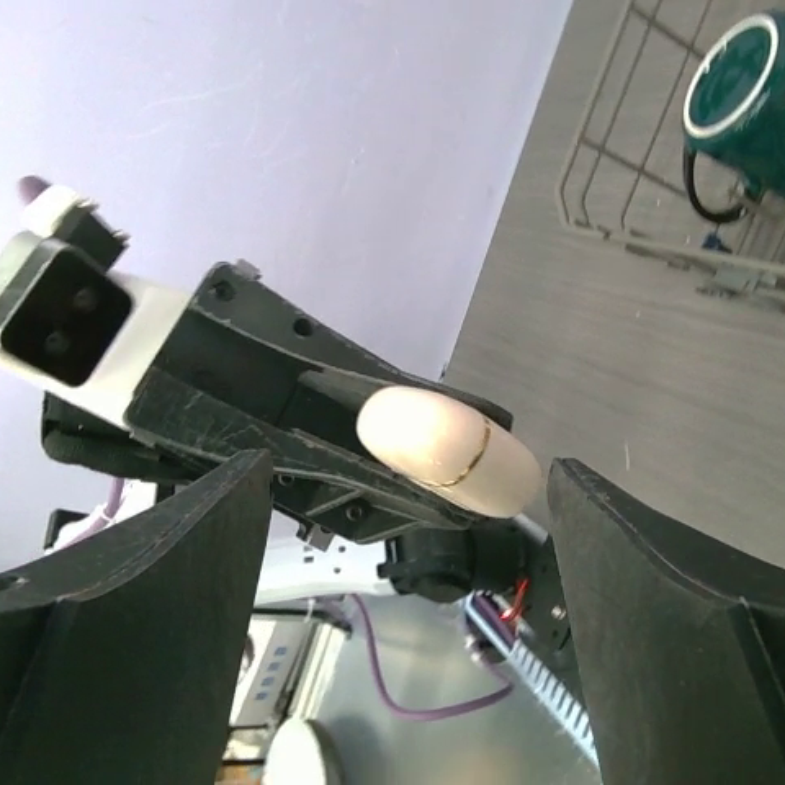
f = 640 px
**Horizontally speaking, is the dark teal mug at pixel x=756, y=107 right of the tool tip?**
Yes.

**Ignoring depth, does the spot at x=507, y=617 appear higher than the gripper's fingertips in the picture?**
No.

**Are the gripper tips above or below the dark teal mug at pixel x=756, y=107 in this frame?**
Below.

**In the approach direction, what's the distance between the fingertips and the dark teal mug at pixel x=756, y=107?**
Around 10.4 in.

